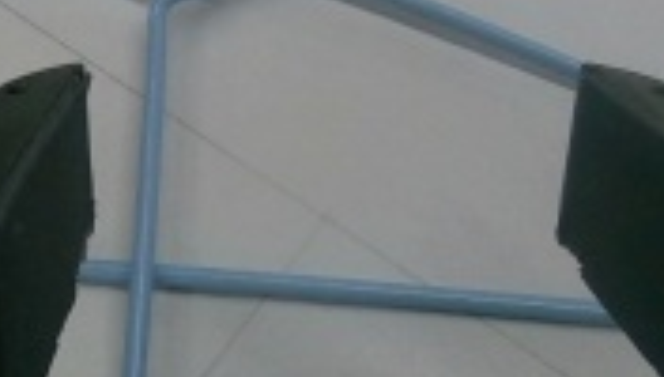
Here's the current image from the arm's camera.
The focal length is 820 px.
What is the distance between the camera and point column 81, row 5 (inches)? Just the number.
8.0

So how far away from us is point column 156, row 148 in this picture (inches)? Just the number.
7.3

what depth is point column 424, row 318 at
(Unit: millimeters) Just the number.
175

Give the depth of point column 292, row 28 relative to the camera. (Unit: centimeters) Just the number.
20.5

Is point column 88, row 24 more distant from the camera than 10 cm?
Yes

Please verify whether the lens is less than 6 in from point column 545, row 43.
No

